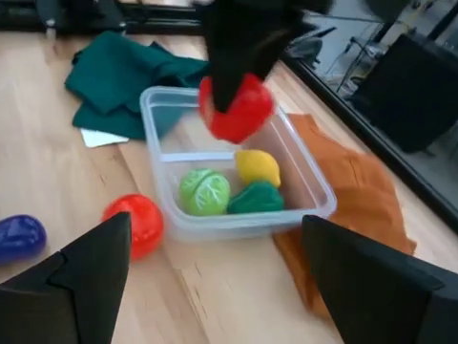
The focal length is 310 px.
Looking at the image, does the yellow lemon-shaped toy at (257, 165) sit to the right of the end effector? yes
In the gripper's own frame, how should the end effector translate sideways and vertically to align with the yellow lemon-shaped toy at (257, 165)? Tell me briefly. Move the gripper 7 centimetres right and 5 centimetres down.
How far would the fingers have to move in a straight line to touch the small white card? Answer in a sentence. The distance from the fingertips to the small white card is 27 centimetres.
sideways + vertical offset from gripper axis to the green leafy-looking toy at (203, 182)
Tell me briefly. Go 1 centimetre right and 6 centimetres down.
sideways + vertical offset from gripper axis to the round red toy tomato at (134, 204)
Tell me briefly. It's 5 centimetres left and 6 centimetres down.
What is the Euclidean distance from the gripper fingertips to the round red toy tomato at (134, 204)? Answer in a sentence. Right now, the round red toy tomato at (134, 204) is 16 centimetres from the gripper tips.
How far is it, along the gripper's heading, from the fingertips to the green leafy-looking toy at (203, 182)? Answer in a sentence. In the pointing direction, the distance still to close between the jaws and the green leafy-looking toy at (203, 182) is 18 centimetres.
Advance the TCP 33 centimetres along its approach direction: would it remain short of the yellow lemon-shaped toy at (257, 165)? no
